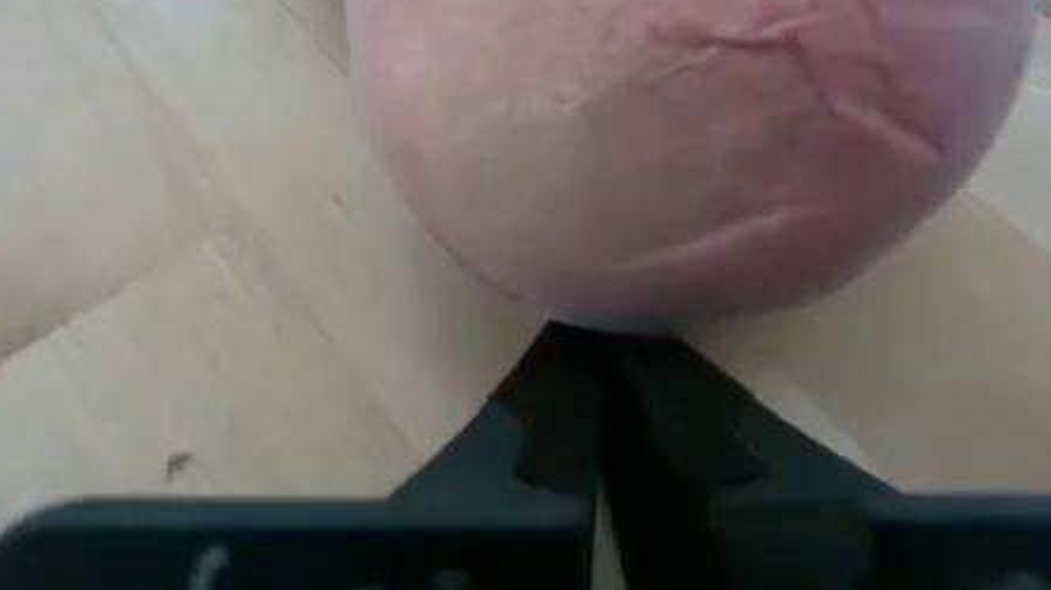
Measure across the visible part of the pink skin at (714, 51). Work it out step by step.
Real size ≈ 6.8 cm
Opposite edges: (355, 51), (1026, 51)
Size in pixels = 1026 - 355 = 671 px
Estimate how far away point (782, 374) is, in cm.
10.7
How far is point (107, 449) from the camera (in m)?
0.098
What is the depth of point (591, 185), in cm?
7.6
